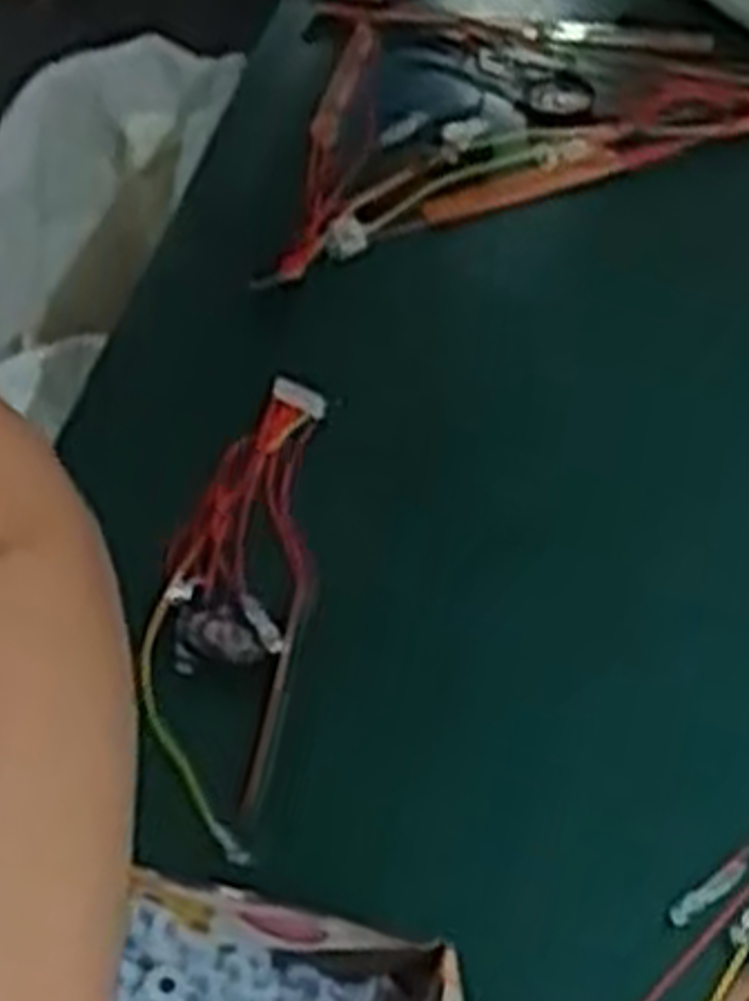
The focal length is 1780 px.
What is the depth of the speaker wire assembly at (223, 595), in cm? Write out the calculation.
Opposite edges: (305, 384), (201, 825)
Physical span ≈ 13.6 cm
Span in the image = √((305 - 201)² + (825 - 384)²) = 453 px
Distance = focal length · physical span / span in the image = 1780 · 13.6 / 453 = 53.4 cm
